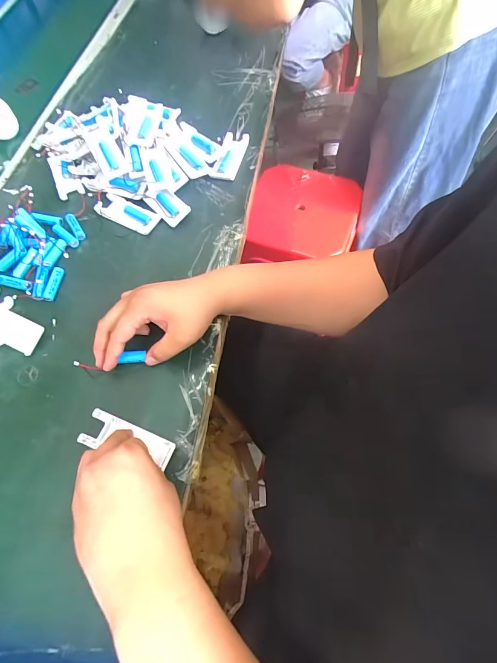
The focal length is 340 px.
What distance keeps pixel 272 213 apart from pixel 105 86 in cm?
43.6

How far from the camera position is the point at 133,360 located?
41.2 cm

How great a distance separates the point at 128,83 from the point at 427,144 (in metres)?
0.613

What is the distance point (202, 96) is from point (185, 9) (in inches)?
16.10

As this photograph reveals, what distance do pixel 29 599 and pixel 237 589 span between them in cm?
44.2

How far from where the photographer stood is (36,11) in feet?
3.192

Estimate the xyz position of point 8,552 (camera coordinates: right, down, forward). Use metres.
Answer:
(-0.240, 0.220, 0.340)

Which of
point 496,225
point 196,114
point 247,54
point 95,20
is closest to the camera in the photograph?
point 496,225

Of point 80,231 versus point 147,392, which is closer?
point 147,392

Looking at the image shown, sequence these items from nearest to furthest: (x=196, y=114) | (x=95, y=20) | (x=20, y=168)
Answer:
(x=20, y=168)
(x=196, y=114)
(x=95, y=20)

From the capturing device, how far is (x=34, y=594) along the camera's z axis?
324 millimetres

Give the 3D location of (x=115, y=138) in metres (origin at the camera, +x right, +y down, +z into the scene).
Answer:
(-0.207, -0.300, 0.522)

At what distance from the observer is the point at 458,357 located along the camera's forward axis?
0.710 feet

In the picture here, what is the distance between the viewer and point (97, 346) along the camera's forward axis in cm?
39.9

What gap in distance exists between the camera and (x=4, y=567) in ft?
1.099

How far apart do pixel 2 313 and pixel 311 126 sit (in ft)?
3.816

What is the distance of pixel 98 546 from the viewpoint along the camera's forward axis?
24.2cm

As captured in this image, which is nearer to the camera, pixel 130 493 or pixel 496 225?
pixel 496 225

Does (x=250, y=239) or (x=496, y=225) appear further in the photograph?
(x=250, y=239)

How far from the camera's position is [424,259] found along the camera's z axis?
31.5cm

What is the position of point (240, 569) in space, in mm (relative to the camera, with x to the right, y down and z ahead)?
(-16, 469, 673)

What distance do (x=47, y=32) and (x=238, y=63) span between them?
74.8 cm

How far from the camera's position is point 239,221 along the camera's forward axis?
0.500 metres
